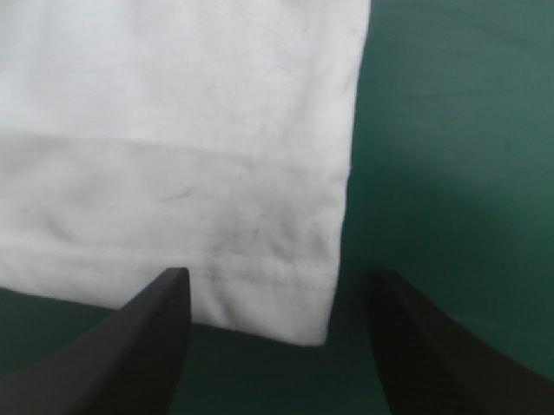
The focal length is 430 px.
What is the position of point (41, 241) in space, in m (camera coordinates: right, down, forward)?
(-0.072, 0.010, 0.132)

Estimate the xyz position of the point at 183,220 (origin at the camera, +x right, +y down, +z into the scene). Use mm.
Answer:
(-28, 4, 128)

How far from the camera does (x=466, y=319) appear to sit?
0.425 ft

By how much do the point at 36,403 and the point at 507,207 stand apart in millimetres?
115

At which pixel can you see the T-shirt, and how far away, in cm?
(174, 129), 11.9 cm

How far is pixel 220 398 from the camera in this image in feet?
0.489

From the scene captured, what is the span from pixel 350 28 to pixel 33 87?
0.273 ft

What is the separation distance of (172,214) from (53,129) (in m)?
0.039

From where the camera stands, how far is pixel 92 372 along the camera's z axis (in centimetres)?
7.2

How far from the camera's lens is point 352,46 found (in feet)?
0.351

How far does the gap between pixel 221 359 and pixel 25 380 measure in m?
0.081

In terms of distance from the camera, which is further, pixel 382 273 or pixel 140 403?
pixel 382 273

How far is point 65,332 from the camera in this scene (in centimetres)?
14.6

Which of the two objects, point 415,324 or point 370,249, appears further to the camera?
point 370,249

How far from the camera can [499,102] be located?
10.9 cm

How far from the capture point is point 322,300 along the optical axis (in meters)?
0.131

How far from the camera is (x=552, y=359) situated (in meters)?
0.132
